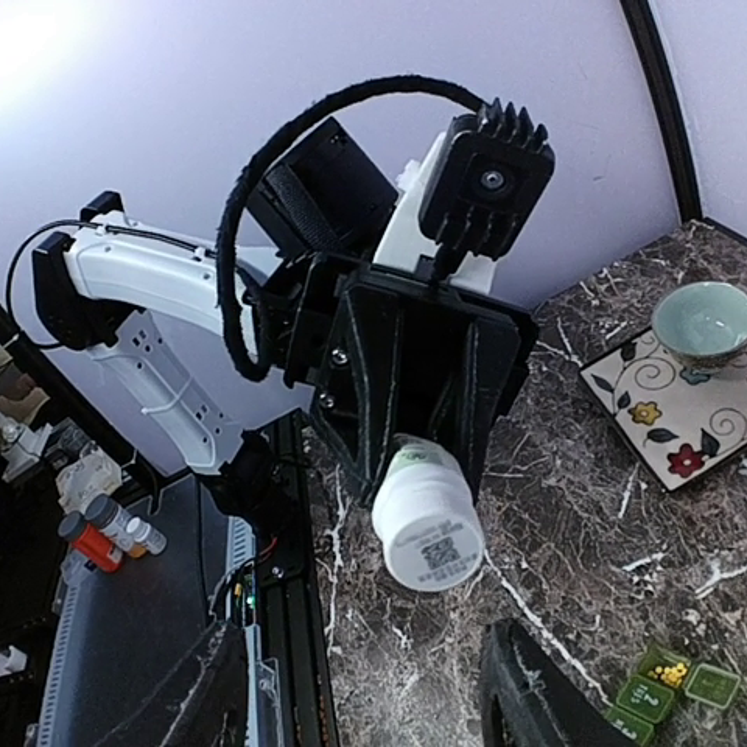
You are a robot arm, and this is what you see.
Please work out how wide the white pill bottle is. Answer in a sentence. -> A grasp on the white pill bottle requires a jaw opening of about 2.7 cm.
For the small bowl @ (707, 322) and the white pill bottle, whose distance to the camera is larger? Answer in a sentence. -> Looking at the small bowl @ (707, 322) and the white pill bottle, the one further back is the small bowl.
